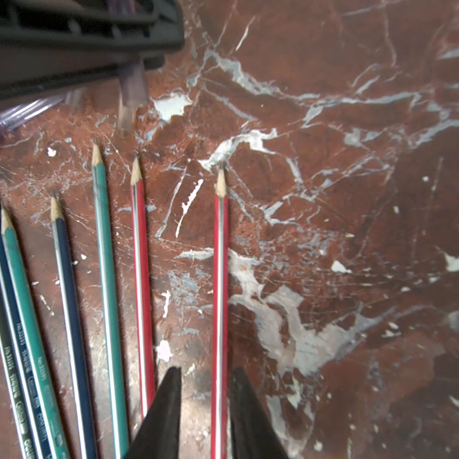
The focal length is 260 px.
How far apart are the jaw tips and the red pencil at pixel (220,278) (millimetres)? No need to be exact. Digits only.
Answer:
45
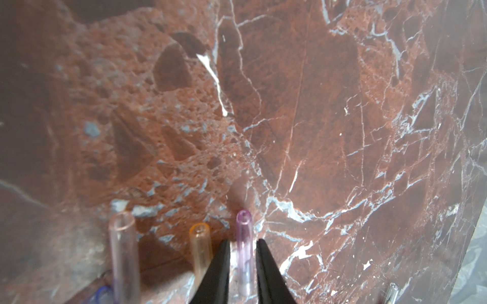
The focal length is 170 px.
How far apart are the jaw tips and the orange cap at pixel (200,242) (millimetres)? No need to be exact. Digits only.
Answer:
23
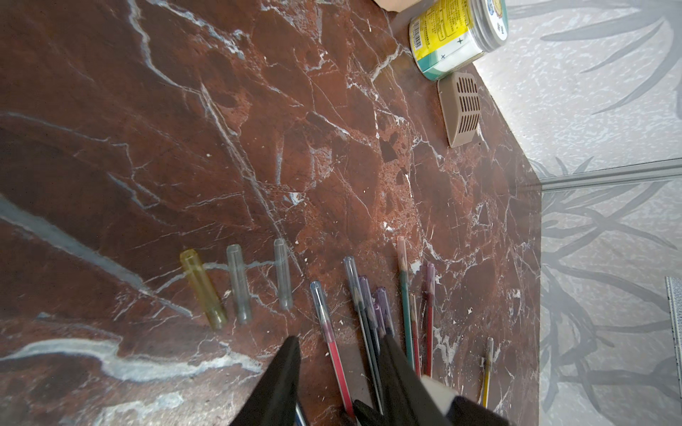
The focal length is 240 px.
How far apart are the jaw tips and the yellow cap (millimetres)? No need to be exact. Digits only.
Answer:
93
